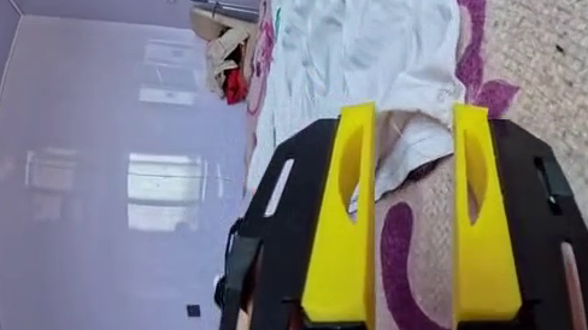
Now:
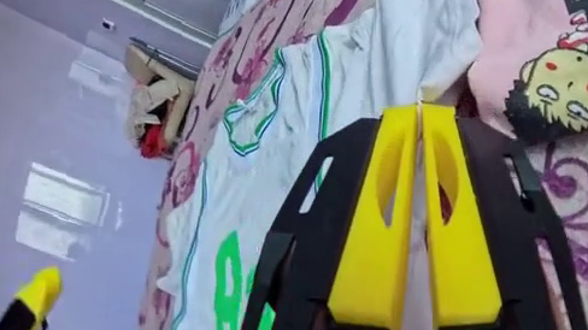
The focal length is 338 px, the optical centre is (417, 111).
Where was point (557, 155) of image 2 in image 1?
out of view
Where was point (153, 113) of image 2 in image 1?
[229, 59]
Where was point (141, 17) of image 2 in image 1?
out of view
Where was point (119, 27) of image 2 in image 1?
out of view
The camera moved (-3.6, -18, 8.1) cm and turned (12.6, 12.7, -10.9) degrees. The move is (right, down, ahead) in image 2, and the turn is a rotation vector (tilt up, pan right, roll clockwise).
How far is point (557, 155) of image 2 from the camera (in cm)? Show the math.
Same point in image 1: out of view, so can't triangulate
Depth ~ 11.5 cm
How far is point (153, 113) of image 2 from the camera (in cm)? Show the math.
Same point in image 1: (229, 59)
Lens distortion: too large to triangulate
Depth ~ 147.4 cm
